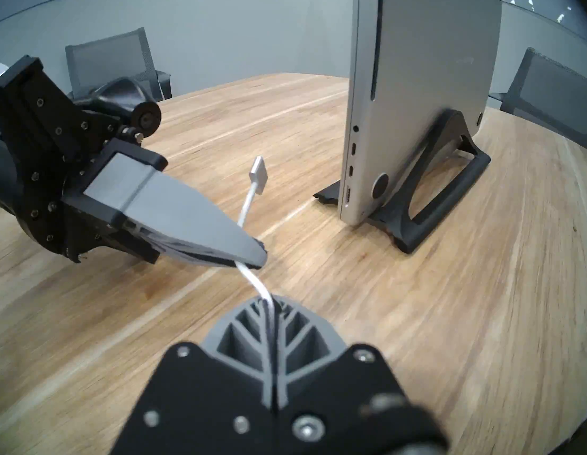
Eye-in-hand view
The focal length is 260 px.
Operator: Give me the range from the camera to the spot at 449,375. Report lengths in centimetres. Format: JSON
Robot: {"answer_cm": 12.6}
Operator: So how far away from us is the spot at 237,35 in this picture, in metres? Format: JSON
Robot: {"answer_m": 1.627}
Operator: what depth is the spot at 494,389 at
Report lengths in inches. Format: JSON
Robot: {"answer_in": 4.6}
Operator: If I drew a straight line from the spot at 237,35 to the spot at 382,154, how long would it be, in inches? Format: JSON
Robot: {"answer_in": 78.2}
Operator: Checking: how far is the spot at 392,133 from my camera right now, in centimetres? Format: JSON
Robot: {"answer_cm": 16.6}
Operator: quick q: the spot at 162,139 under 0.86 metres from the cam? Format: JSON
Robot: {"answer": true}
